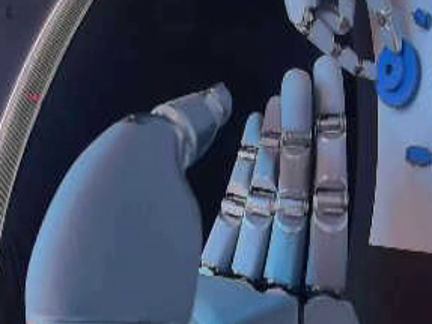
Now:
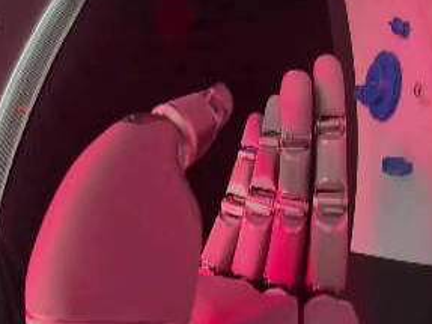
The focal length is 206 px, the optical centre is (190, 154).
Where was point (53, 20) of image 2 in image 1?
[66, 9]
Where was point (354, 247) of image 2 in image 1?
[371, 240]
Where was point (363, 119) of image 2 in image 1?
[383, 108]
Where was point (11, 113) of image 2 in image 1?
[23, 101]
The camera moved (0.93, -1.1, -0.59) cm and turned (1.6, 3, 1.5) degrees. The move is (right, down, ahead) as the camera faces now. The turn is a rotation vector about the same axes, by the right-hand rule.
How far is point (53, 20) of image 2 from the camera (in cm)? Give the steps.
Same point in image 1: (66, 9)
Lens distortion: too large to triangulate
Depth ≈ 140.6 cm
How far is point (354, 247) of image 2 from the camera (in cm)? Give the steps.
Same point in image 1: (371, 240)
Lens distortion: too large to triangulate
Depth ≈ 20.3 cm
